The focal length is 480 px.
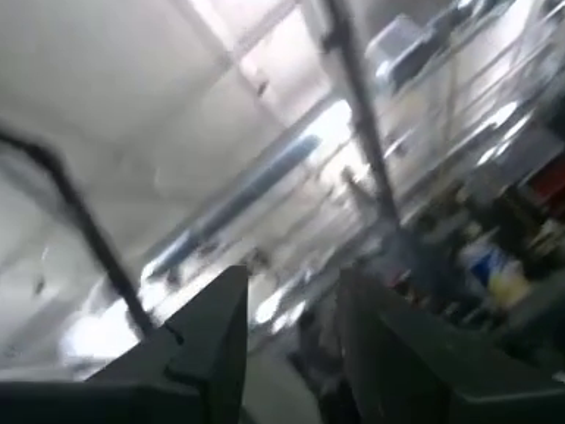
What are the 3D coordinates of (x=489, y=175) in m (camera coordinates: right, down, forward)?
(2.224, -0.401, 5.298)

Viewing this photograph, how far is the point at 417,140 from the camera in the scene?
17.131 ft

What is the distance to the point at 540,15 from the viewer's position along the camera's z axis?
4.970 meters

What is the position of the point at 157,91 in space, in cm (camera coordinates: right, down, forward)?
(-70.9, -68.0, 262.8)

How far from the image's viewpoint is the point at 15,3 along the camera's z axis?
1.735 meters

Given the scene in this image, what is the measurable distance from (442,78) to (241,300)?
5.037 meters

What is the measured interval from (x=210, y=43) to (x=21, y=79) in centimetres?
99.1

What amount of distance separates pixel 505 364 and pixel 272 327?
5275 mm

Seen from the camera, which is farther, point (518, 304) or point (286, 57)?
point (286, 57)

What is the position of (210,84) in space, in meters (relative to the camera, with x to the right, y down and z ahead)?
(-0.442, -0.776, 2.848)

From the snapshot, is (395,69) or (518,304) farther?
(395,69)

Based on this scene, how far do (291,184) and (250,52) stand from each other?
1.955m

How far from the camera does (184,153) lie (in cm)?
331.3

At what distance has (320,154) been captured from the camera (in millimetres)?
4491

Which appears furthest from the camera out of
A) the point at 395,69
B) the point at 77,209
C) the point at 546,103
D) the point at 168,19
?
the point at 546,103

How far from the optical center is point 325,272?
525.9 cm

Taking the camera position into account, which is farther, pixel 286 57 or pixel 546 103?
pixel 546 103

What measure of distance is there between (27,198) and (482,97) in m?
4.643

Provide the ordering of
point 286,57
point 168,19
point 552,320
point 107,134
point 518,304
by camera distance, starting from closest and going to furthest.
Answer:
point 552,320, point 518,304, point 168,19, point 107,134, point 286,57

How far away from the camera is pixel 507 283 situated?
150.5 centimetres

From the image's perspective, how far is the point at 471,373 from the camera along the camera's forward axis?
63mm

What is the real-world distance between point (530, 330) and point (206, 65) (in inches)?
84.81

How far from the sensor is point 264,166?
4109 mm
